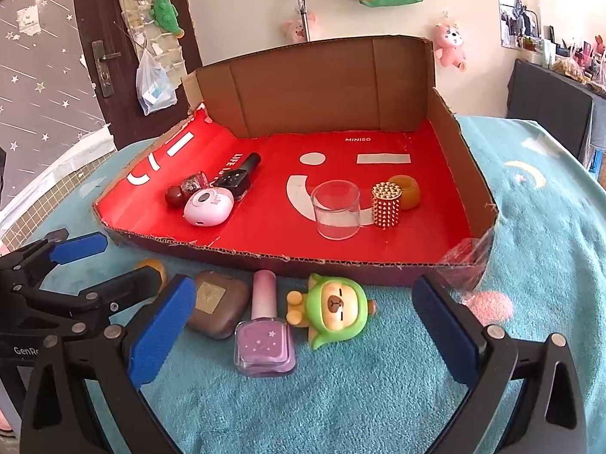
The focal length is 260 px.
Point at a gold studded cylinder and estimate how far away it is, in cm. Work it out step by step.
Location: (387, 194)
Edge pixels: (386, 181), (386, 228)
Size in pixels = 228 - 181 = 47 px
True size ≈ 3.9 cm
Depth = focal length × true size / size in pixels = 260 × 3.9 / 47 = 21.6 cm
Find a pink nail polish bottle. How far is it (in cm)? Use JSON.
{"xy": [265, 350], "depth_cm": 13.3}
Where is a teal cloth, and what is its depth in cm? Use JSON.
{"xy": [379, 393], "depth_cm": 11.5}
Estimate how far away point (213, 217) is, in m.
0.243
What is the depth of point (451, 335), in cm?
7.0
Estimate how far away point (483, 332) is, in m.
0.062
